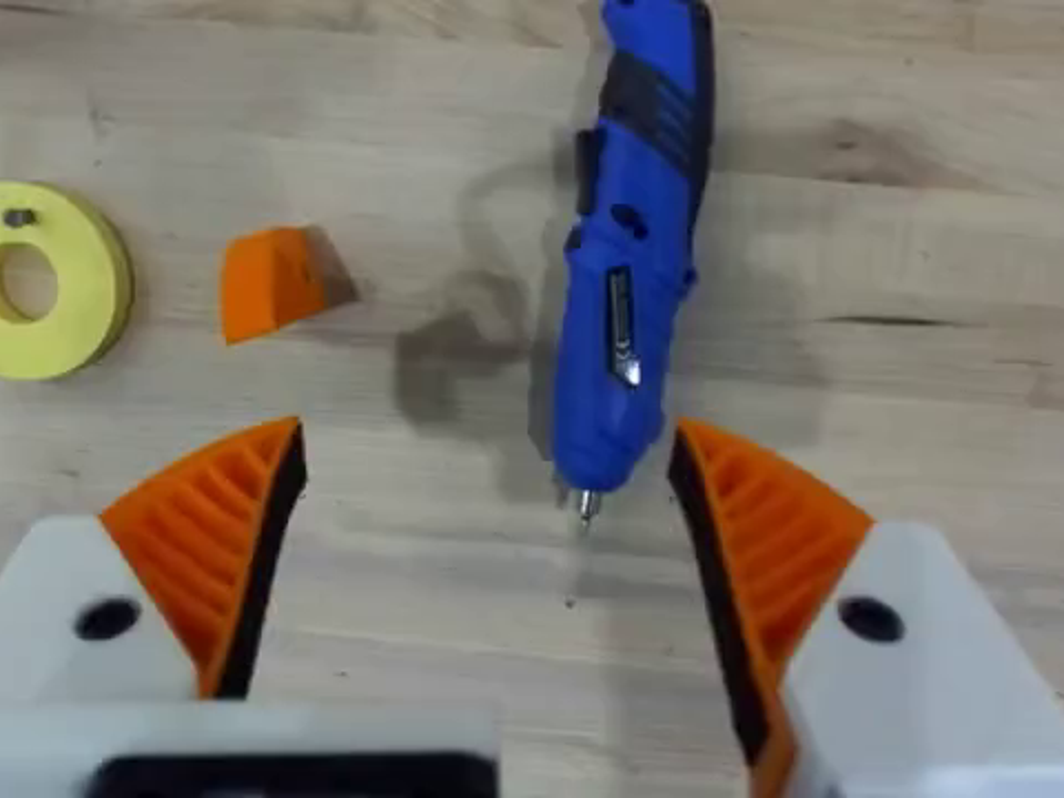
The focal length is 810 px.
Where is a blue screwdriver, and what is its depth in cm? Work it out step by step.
Position in the image: (641, 154)
Endpoints: (567, 255), (694, 269)
Span in the image = sqrt((694 - 567)^2 + (269 - 255)^2) = 128 px
True span: about 5.3 cm
Distance from the camera = focal length * true span / span in the image = 810 * 5.3 / 128 = 33.5 cm
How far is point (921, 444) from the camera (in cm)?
37.8
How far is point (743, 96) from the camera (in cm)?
35.2
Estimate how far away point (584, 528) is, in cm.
39.3
